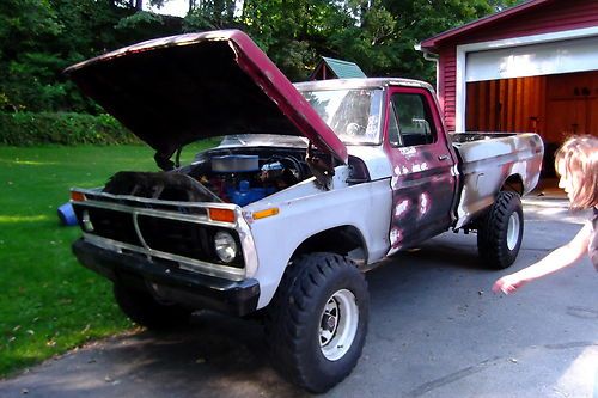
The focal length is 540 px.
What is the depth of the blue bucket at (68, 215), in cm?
736.3
